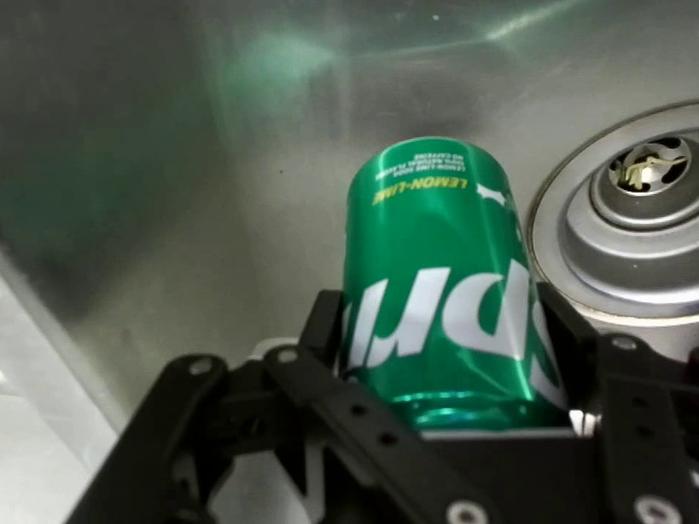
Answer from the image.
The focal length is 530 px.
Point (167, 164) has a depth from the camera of 15.1 cm.
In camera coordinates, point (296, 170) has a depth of 21.7 cm.
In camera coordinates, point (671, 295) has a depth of 25.8 cm.
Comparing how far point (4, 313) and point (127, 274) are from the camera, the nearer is point (4, 313).
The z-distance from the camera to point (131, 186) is 13.6 cm.
